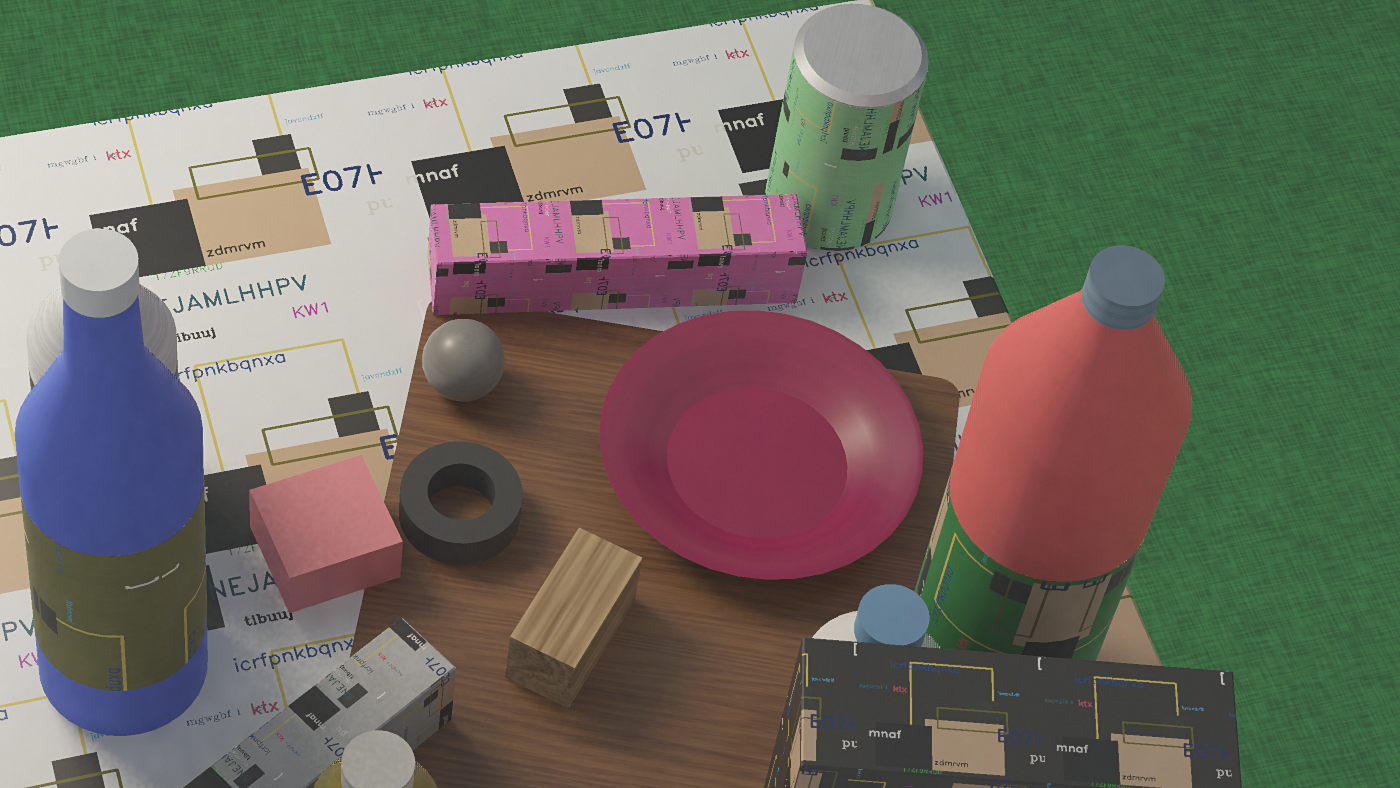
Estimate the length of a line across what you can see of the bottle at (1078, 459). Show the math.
Physical size ≈ 8.5 cm
Edge pixels: (965, 425), (1164, 486)
Size in pixels = √((1164 - 965)² + (486 - 425)²) = 208 px
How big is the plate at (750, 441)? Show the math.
Physical size ≈ 15.6 cm
Edge pixels: (603, 405), (918, 484)
Size in pixels = √((918 - 603)² + (484 - 405)²) = 325 px
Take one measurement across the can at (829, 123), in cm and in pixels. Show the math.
Physical size ≈ 6.5 cm
Edge pixels: (780, 114), (909, 140)
Size in pixels = √((909 - 780)² + (140 - 114)²) = 132 px
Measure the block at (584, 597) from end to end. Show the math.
Physical size ≈ 7.7 cm
Edge pixels: (529, 688), (616, 545)
Size in pixels = √((616 - 529)² + (688 - 545)²) = 167 px
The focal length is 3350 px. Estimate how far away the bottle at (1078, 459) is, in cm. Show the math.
Distance from the camera = focal length · physical size / size in pixels = 3350 · 8.5 / 208 = 136.9 cm
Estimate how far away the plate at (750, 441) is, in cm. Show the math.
Distance from the camera = focal length · physical size / size in pixels = 3350 · 15.6 / 325 = 160.8 cm
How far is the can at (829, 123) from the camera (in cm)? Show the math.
Distance from the camera = focal length · physical size / size in pixels = 3350 · 6.5 / 132 = 165.0 cm
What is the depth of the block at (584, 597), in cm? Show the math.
Distance from the camera = focal length · physical size / size in pixels = 3350 · 7.7 / 167 = 154.5 cm
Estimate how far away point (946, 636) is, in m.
1.482
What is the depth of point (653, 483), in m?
1.598
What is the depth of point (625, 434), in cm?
160.5
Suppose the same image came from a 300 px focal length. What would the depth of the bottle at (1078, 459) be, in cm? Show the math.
Distance from the camera = focal length · physical size / size in pixels = 300 · 8.5 / 208 = 12.3 cm
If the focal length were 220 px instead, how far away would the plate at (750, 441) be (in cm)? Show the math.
Distance from the camera = focal length · physical size / size in pixels = 220 · 15.6 / 325 = 10.6 cm
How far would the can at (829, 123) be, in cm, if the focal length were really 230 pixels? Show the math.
Distance from the camera = focal length · physical size / size in pixels = 230 · 6.5 / 132 = 11.3 cm
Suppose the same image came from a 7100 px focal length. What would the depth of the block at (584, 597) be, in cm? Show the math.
Distance from the camera = focal length · physical size / size in pixels = 7100 · 7.7 / 167 = 327.4 cm
